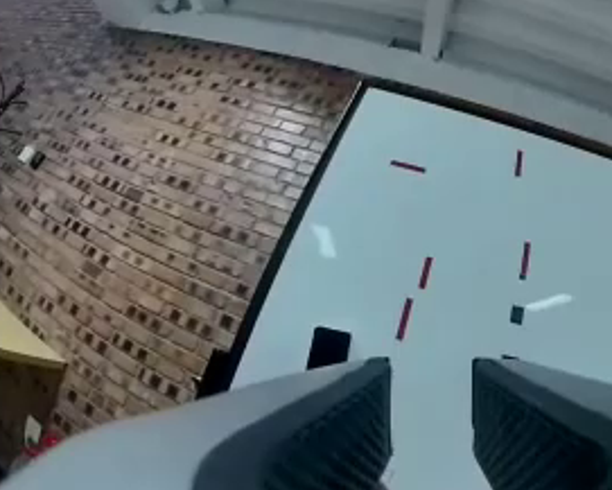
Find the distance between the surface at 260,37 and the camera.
74.2 inches
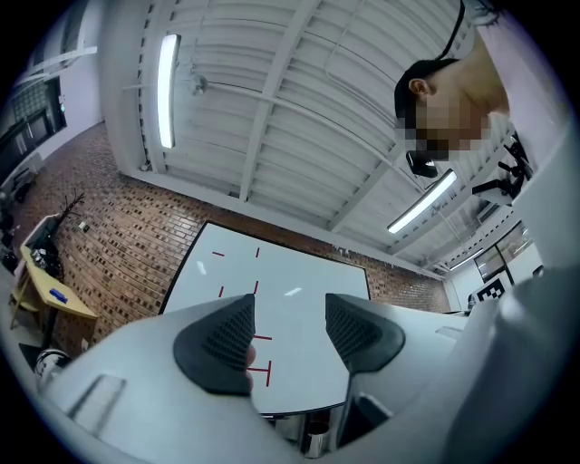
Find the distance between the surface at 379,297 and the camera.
70.7 inches
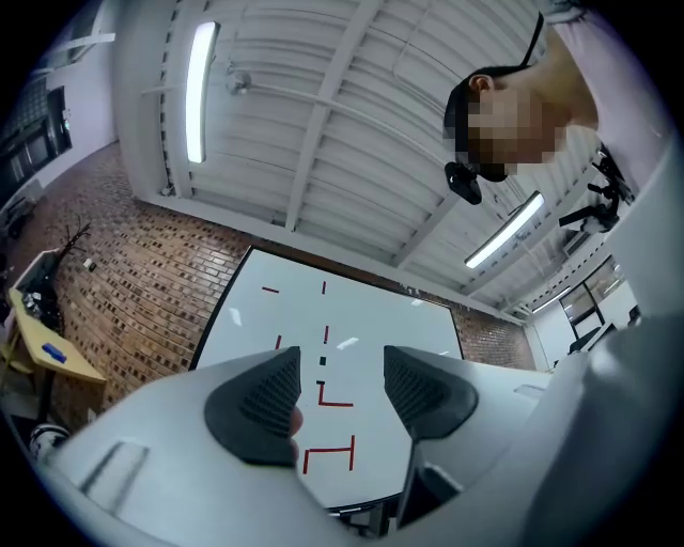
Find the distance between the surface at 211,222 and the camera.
57.2 inches
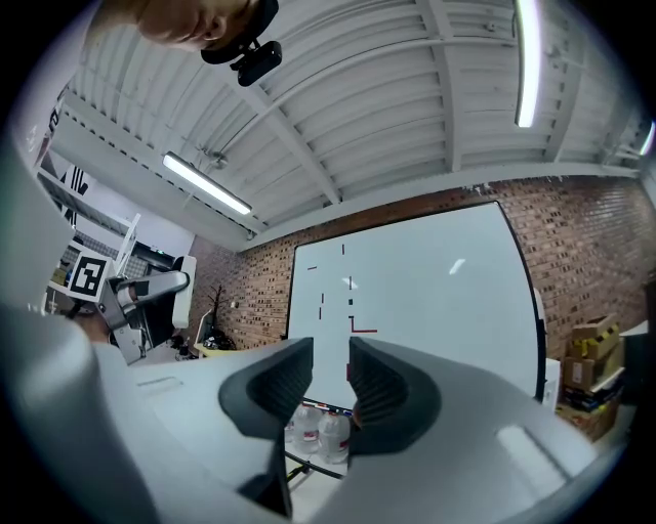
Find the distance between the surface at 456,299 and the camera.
19.4 inches
